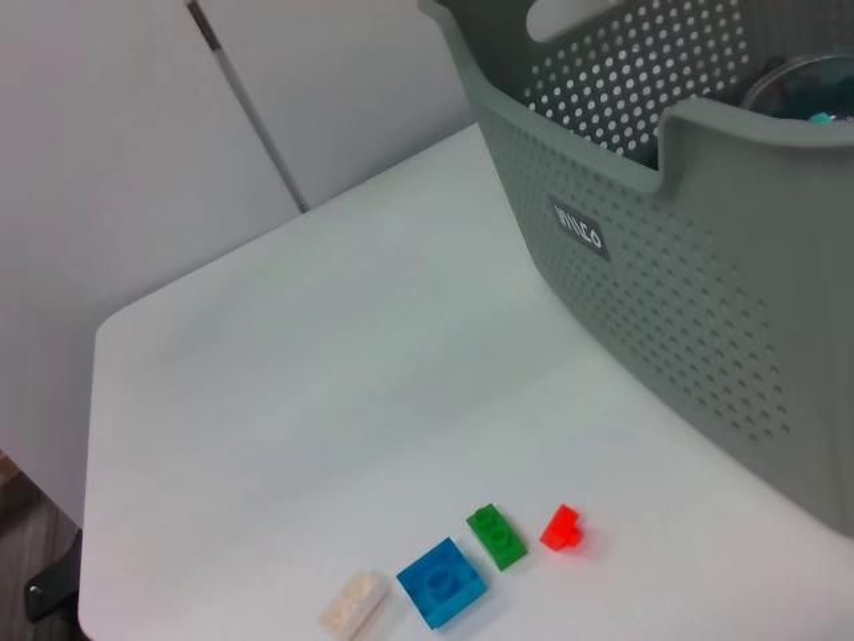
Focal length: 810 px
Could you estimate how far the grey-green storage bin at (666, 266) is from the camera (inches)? 12.5 inches.
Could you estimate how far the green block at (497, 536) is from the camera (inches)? 15.1 inches.
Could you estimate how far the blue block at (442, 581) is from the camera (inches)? 14.8 inches.
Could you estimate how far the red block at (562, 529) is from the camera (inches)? 14.5 inches.
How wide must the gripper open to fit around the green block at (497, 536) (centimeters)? 1.6 centimeters.
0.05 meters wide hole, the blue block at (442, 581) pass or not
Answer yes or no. Yes.
